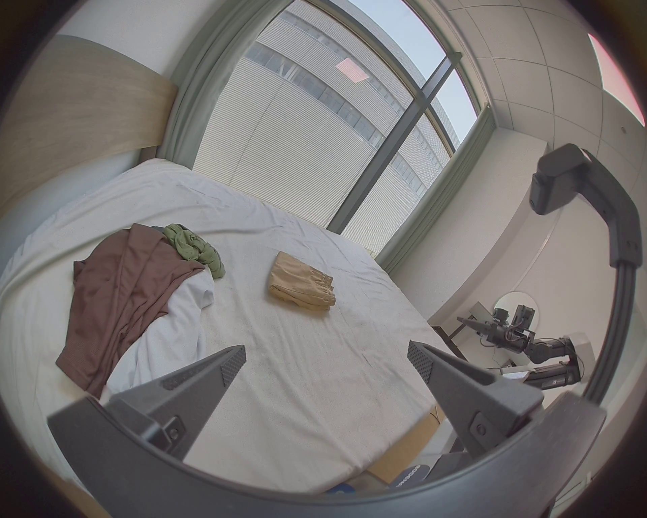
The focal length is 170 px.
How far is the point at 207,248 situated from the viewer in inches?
16.70

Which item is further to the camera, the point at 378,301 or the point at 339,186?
the point at 339,186

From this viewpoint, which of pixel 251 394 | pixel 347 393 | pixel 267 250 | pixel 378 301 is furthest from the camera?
pixel 378 301

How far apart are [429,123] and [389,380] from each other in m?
2.293

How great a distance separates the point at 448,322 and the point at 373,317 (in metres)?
2.144

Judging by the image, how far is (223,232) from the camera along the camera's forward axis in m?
0.620

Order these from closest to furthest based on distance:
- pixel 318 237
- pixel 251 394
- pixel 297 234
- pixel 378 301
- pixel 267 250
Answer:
pixel 251 394
pixel 267 250
pixel 378 301
pixel 297 234
pixel 318 237

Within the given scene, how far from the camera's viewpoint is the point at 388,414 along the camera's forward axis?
1.185 feet

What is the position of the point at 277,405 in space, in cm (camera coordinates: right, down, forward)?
(-9.0, 28.2, 27.1)

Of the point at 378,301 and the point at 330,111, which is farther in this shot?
the point at 330,111

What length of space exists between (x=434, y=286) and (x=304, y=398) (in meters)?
2.063

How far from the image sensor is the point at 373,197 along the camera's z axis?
1674 millimetres

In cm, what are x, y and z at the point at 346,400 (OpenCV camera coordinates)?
(5.6, 34.5, 35.4)

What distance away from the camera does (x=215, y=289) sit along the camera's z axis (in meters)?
0.417

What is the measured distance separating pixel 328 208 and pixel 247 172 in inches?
32.00

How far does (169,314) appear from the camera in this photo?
0.832ft

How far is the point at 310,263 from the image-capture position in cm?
84.0

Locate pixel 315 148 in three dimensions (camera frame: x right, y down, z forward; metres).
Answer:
(-0.066, -0.917, 1.297)

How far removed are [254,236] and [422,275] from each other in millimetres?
1999

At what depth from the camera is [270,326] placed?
427 millimetres

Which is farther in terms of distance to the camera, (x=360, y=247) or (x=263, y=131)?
(x=360, y=247)

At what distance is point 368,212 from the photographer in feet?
5.781

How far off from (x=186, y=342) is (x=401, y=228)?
2119 millimetres
